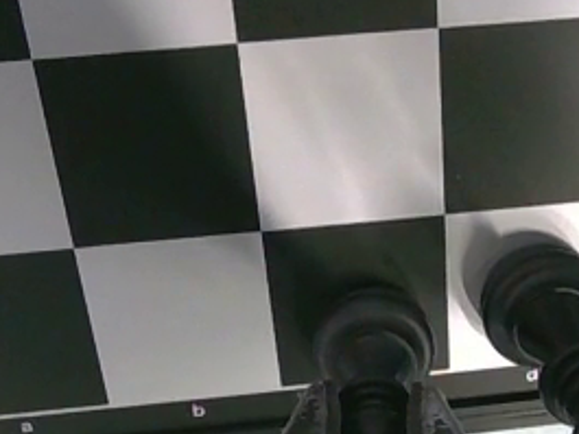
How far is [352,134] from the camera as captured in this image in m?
0.16

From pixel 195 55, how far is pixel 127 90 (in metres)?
0.01

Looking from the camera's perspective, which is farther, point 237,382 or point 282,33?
point 237,382

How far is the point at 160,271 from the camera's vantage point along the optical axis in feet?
0.55

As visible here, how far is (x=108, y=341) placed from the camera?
173 mm

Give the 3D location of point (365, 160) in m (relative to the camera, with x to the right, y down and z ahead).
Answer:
(0.015, -0.010, 0.161)

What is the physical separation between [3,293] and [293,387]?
6.0 cm

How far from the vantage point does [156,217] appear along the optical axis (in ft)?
0.54

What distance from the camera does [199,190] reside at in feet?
0.53

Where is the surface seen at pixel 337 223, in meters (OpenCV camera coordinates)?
(0.010, 0.001, 0.165)

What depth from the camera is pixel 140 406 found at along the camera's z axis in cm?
17.9

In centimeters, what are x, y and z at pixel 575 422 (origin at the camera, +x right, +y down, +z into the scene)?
(4.6, 3.3, 13.0)

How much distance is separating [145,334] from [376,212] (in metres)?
0.05

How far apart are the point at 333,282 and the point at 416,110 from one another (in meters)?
0.04

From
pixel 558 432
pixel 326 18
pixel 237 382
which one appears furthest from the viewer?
pixel 558 432

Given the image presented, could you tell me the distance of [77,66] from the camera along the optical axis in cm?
15.6

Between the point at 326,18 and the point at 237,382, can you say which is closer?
the point at 326,18

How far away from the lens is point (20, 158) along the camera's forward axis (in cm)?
16.1

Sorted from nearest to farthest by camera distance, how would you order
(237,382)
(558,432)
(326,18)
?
(326,18) < (237,382) < (558,432)

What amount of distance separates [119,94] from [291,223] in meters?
0.04

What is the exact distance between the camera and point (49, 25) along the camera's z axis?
0.15 metres

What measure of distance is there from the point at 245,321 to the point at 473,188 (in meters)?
0.05
